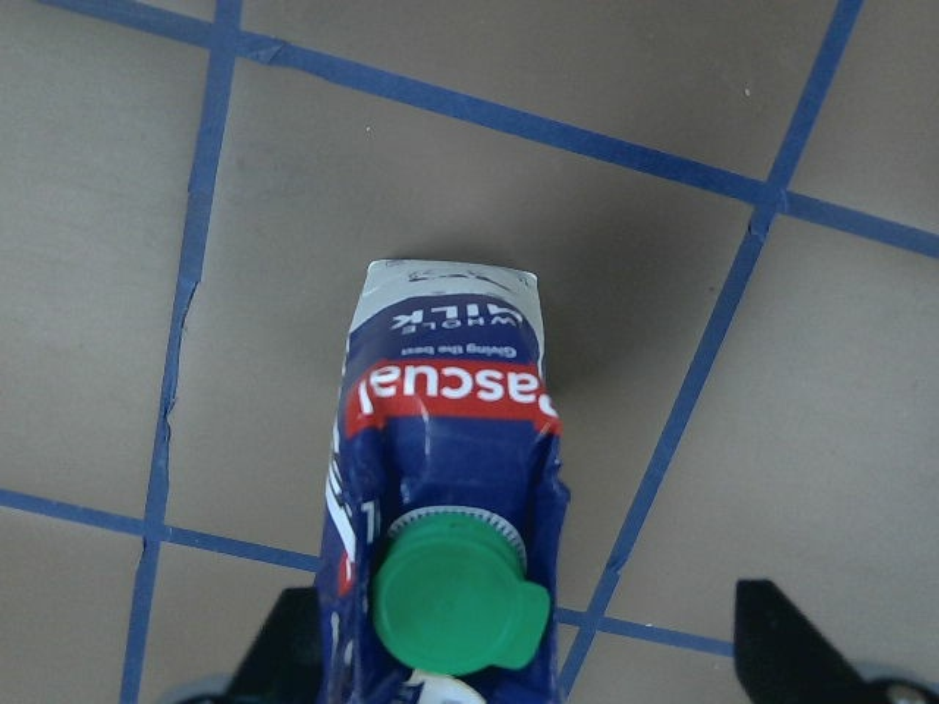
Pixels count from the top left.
**Question:** I'm about to grab the green cap at (449,605). How wide is it? [millimeters] Tell me briefly.
**Answer:** Around 34 mm, I'd say.

